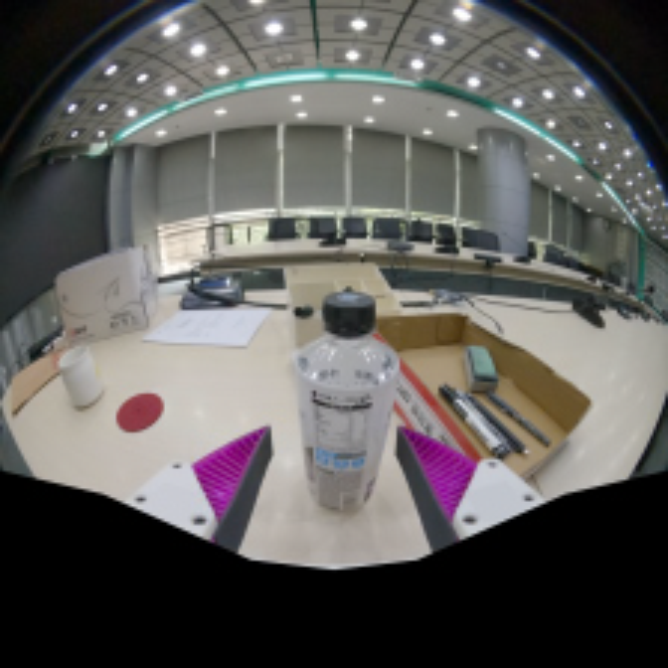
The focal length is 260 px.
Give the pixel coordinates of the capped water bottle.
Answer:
[347, 389]

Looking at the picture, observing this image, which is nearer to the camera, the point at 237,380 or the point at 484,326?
the point at 237,380

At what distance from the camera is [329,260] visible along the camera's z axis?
70.19 inches

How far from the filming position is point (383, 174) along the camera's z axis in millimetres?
4689

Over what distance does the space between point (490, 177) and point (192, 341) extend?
16.199 feet

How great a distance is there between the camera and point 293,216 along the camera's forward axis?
4765mm

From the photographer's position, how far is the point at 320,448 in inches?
6.41

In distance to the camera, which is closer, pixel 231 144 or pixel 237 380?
pixel 237 380

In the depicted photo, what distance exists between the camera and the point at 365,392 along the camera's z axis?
0.14 metres

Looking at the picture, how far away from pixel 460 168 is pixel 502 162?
2.12m

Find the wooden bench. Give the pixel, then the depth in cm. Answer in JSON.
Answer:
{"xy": [180, 418], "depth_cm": 30.0}

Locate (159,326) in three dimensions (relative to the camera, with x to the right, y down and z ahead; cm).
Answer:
(-46.9, -1.6, 57.8)

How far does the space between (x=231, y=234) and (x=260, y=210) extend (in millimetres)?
767

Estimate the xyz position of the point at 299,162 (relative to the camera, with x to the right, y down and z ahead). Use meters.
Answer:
(-0.710, -3.357, 4.315)

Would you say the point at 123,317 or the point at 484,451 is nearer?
the point at 484,451

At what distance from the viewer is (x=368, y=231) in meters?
5.13

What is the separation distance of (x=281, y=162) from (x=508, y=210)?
4.26m

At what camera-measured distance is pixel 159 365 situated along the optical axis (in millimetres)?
417

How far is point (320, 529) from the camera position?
0.18 meters
